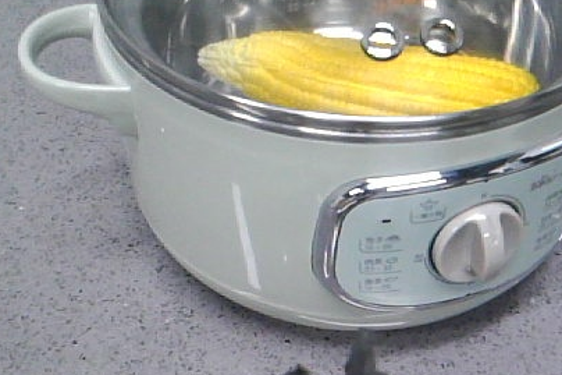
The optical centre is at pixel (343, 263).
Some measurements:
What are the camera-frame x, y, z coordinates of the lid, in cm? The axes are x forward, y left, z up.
(35.0, 3.0, 11.6)

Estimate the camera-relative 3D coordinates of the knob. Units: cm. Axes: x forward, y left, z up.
(26.5, -5.1, 0.7)

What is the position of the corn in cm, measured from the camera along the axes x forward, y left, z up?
(34.0, 2.4, 9.6)

